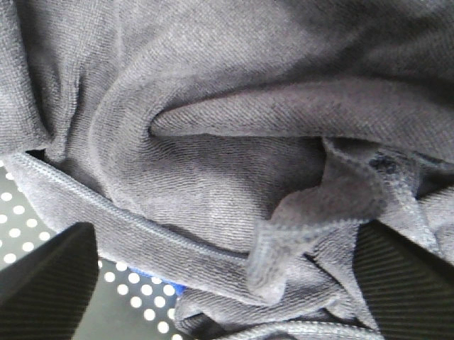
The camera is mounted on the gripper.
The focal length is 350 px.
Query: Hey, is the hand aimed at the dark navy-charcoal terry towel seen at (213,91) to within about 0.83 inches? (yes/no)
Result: No.
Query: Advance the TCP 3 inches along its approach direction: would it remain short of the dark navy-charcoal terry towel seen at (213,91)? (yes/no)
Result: No.
